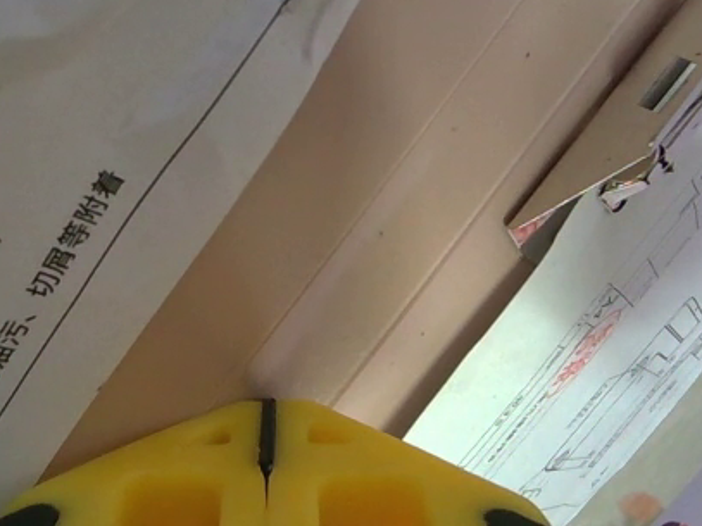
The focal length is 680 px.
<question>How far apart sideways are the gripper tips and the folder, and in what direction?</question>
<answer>Close to 0.063m to the right.</answer>
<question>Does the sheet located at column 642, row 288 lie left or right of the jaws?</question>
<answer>The sheet located at column 642, row 288? right.</answer>
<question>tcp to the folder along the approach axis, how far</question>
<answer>Around 0.029m to go.</answer>
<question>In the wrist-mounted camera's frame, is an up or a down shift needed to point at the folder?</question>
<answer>Up, in the image.</answer>
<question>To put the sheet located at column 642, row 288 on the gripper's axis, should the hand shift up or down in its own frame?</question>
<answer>Shift down.</answer>
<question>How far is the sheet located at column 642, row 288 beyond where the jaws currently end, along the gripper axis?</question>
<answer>Around 0.059m forward.</answer>
